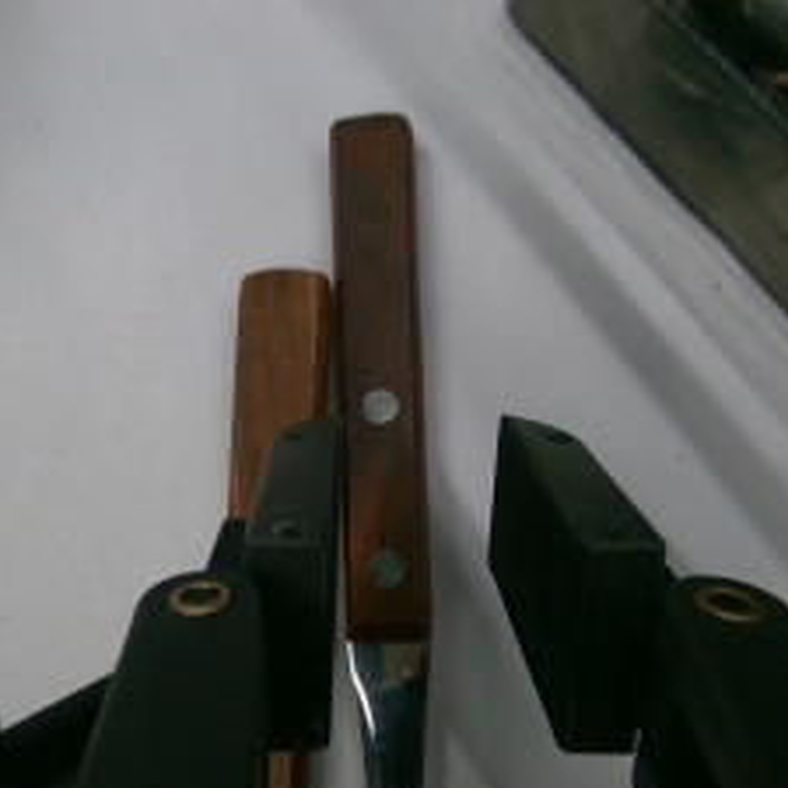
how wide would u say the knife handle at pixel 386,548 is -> 1.3 cm
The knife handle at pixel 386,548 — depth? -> 11.8 cm
